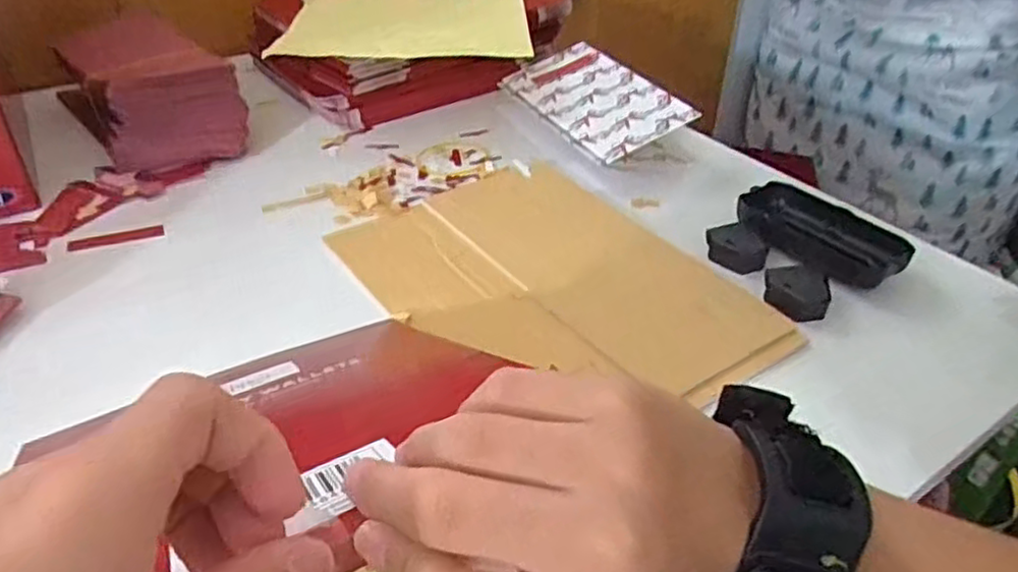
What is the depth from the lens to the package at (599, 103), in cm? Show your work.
Edges: (498, 86), (700, 117)
Physical size across the line of sight: about 17.2 cm
Size in pixels = sqrt((700 - 498)^2 + (117 - 86)^2) = 204 px
Focal length: about 710 px
Depth = focal length * physical size / size in pixels = 710 * 17.2 / 204 = 59.9 cm
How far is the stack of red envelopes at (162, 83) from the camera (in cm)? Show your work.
Edges: (61, 101), (245, 101)
Physical size across the line of sight: about 15.5 cm
Size in pixels = 245 - 61 = 184 px
Depth = focal length * physical size / size in pixels = 710 * 15.5 / 184 = 59.8 cm
